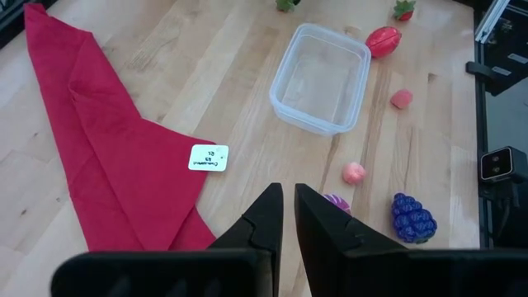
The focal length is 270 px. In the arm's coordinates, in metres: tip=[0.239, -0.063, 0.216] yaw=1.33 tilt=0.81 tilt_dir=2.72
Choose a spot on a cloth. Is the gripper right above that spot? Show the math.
Cloth: at (134, 186)
Where the gripper would land: (239, 249)
Offset right in the image ≈ -0.128 m
Offset up in the image ≈ 0.067 m
Image right, in the arm's axes = (cos(yaw), sin(yaw)) = (cos(1.33), sin(1.33)) = (0.238, 0.971)
Image up, in the arm's axes = (-sin(yaw), cos(yaw)) = (-0.971, 0.238)
Move = offset right · image right + offset up · image up = -0.128 · (0.238, 0.971) + 0.067 · (-0.971, 0.238) = (-0.096, -0.108) m
New position = tip + move = (0.239, -0.063) + (-0.096, -0.108) = (0.143, -0.171) m
Length of the move = √((-0.096)² + (-0.108)²) = 0.144 m
Lined up (within 0.02 m)? 0.144 ≥ 0.02, so no
